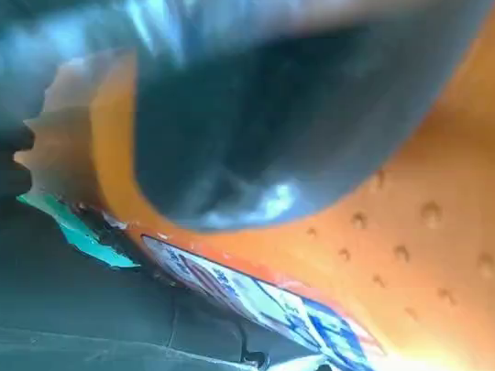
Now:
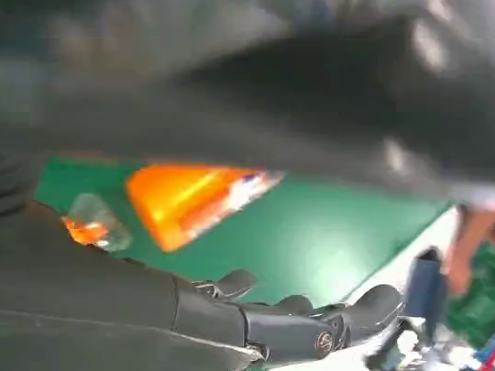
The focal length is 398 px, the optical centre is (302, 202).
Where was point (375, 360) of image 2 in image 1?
out of view
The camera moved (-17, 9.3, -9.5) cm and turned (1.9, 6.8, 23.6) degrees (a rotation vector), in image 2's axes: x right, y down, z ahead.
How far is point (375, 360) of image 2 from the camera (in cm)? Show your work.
Same point in image 1: out of view, so can't triangulate
Depth by eye ≈ 111.1 cm
